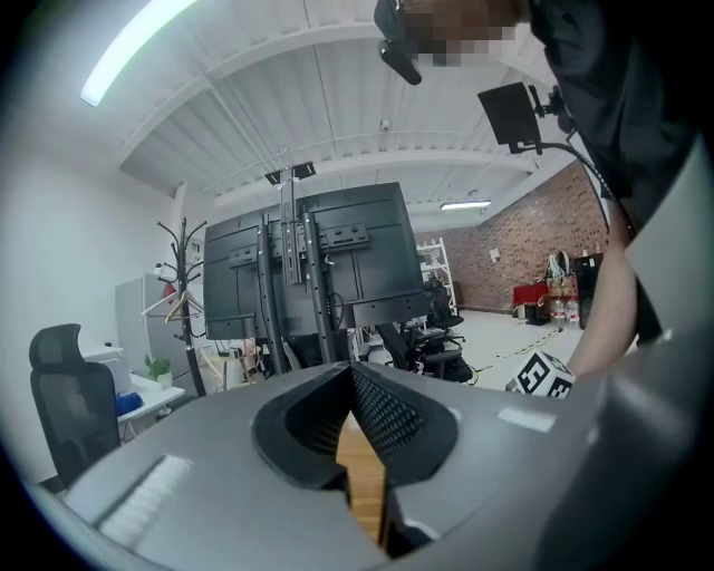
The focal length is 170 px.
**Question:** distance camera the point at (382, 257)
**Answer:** 73.4 centimetres, roughly.

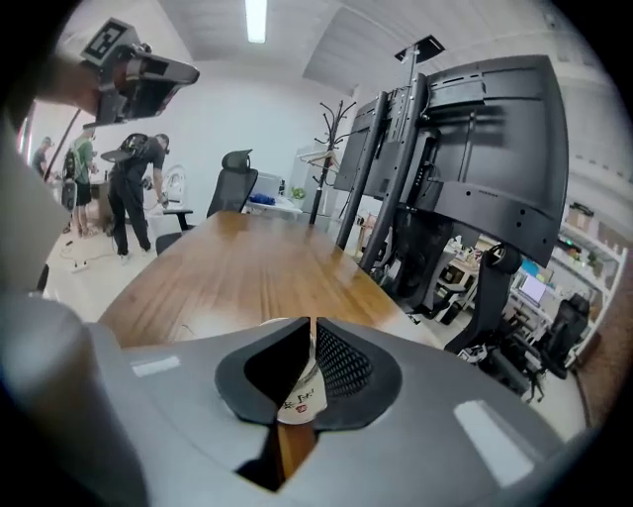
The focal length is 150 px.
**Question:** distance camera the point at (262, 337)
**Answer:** 7.3 centimetres, roughly.

